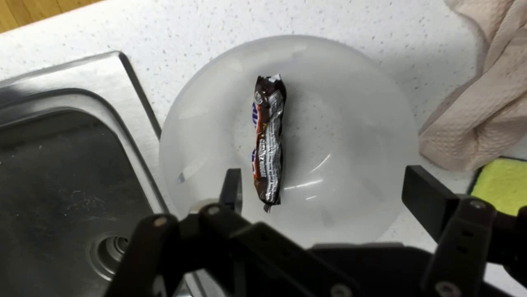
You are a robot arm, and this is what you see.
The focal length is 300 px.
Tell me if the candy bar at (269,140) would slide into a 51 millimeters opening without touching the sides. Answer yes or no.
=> Yes.
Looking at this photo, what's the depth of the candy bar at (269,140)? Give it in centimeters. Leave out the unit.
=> 28.9
